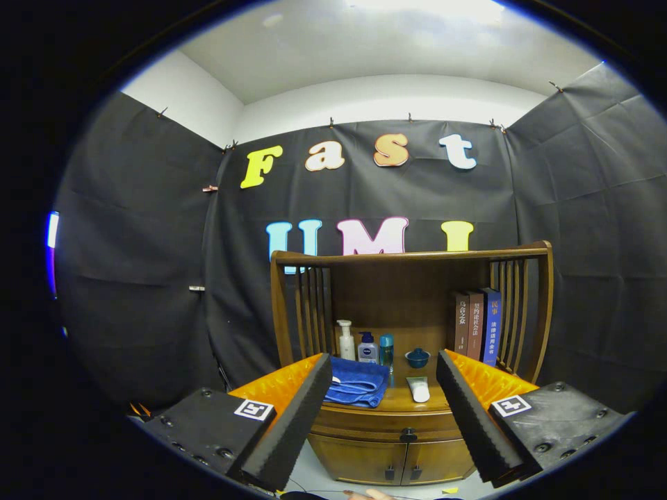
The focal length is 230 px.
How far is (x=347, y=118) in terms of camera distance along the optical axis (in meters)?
1.313

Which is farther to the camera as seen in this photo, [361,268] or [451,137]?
[451,137]

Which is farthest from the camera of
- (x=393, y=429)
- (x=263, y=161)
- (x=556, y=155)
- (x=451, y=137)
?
(x=263, y=161)

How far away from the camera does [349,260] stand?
42.8 cm

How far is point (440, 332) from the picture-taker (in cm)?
65.4

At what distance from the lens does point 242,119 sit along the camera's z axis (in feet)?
5.373

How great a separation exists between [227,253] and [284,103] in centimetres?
147.3

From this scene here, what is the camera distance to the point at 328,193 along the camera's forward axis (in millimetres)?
1212

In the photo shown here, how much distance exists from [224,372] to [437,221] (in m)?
1.650

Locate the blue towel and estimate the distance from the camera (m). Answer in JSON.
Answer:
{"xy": [355, 383], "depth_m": 0.437}

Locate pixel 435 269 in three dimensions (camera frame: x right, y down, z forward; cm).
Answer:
(33.4, 7.5, 69.6)

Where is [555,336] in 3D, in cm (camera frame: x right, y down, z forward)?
(99.2, 46.3, 58.7)

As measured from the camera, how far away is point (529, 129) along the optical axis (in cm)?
76.1

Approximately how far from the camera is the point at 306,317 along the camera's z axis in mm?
603

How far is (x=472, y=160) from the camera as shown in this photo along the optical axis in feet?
3.343

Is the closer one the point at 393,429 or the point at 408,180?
the point at 393,429

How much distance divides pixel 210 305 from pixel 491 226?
1650 mm

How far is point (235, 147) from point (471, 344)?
1910mm
